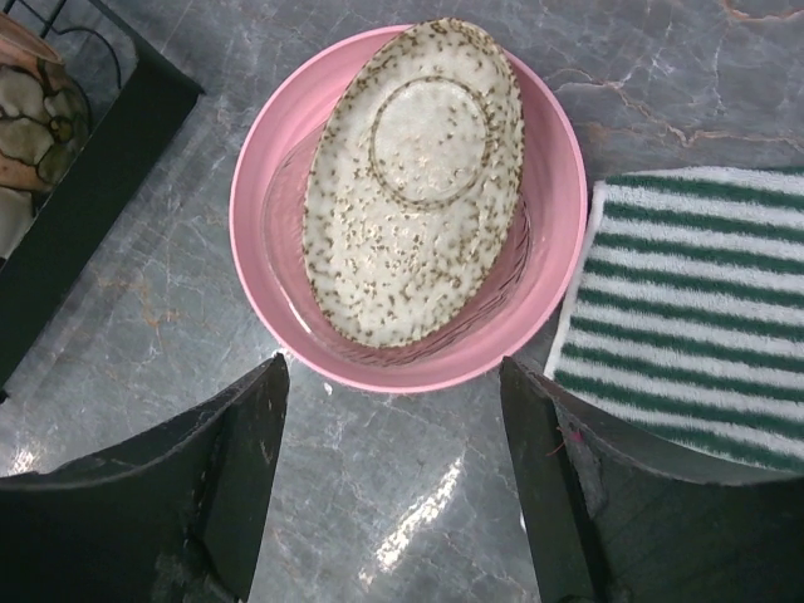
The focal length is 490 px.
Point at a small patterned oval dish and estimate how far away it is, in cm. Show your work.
Location: (415, 181)
Endpoints: (315, 152), (512, 213)
Apparent size = √((512 − 315)² + (213 − 152)²) = 206 px
Physical size ≈ 11.3 cm
Distance = focal length × physical size / apparent size = 490 × 11.3 / 206 = 26.9 cm
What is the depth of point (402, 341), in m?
0.28
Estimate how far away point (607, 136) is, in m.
0.27
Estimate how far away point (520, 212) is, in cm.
25.4
